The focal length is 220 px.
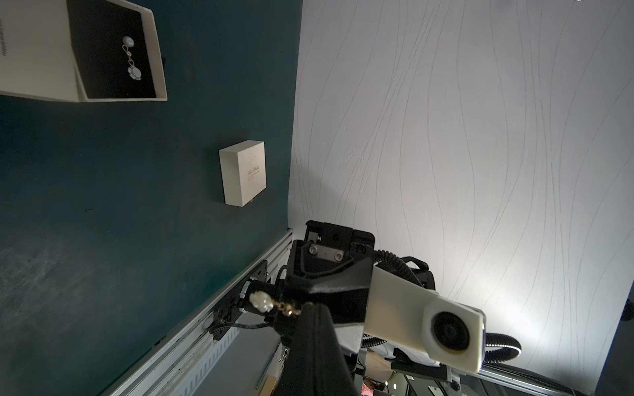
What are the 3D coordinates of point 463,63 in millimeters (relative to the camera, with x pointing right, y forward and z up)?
(398, 590, 319)

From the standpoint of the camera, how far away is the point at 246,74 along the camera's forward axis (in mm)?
401

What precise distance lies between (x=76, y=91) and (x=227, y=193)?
237mm

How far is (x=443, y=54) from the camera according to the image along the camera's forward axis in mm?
598

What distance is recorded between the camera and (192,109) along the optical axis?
296 mm

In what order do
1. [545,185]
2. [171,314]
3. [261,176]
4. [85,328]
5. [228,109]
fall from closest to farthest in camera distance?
1. [85,328]
2. [171,314]
3. [228,109]
4. [261,176]
5. [545,185]

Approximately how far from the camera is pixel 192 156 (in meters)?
0.31

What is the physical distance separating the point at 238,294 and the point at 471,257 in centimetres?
63.8

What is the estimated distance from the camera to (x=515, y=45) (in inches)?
22.08

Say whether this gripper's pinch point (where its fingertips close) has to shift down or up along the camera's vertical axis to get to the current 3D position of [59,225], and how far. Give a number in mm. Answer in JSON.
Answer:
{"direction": "up", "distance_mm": 24}

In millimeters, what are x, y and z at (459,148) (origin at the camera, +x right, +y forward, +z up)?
(402, 615, 111)

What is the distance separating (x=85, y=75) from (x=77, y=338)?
0.712 feet

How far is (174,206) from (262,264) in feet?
1.02

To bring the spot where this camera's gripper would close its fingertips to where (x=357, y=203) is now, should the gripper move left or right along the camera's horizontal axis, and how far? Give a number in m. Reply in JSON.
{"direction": "right", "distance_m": 0.136}

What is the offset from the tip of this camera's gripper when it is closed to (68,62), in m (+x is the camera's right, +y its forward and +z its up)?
(-0.166, 0.054, 0.131)

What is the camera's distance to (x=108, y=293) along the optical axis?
0.738 ft

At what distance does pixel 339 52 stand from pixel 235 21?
380mm

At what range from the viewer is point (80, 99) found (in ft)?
0.53

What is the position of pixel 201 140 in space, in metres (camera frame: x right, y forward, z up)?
(-0.161, 0.319, 0.069)

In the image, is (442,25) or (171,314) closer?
(171,314)

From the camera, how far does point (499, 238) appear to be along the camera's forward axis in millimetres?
618

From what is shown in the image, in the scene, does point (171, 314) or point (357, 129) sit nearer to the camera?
point (171, 314)

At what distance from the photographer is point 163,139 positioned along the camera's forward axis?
26.2cm

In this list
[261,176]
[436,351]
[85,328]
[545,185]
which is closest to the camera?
[436,351]

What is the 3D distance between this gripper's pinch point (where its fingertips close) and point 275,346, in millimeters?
802

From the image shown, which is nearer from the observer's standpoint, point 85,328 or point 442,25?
point 85,328

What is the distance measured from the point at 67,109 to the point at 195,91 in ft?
0.46
